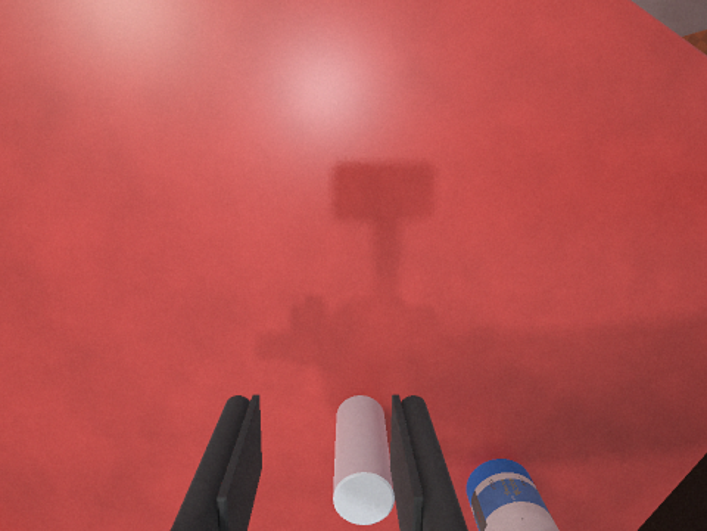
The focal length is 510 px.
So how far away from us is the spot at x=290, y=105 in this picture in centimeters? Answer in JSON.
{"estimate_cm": 29.6}
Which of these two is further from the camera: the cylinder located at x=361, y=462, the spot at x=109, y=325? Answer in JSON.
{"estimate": "spot at x=109, y=325"}
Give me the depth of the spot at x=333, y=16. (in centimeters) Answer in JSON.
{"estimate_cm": 28.5}
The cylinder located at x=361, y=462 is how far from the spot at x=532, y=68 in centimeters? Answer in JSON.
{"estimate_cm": 23.7}
